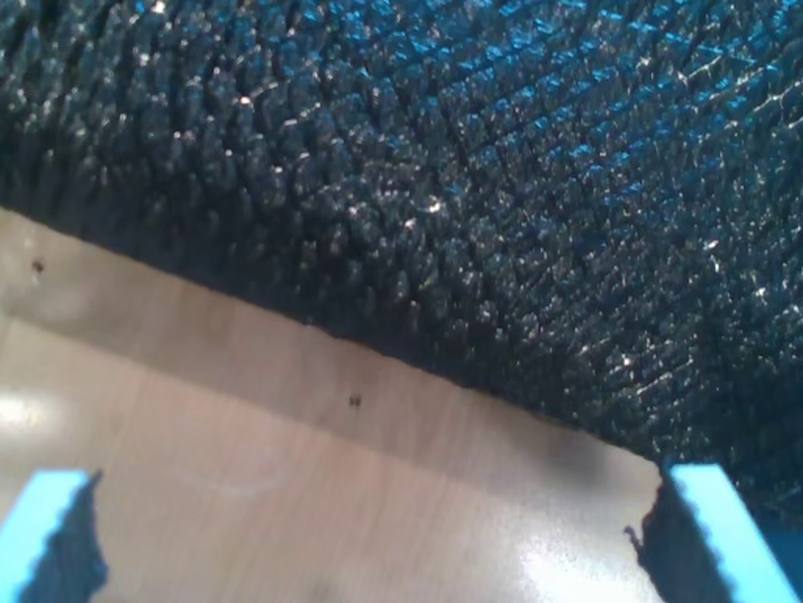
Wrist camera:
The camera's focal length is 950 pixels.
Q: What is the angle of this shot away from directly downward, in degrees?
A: approximately 19°
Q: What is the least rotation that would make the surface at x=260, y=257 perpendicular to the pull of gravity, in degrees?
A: approximately 19°
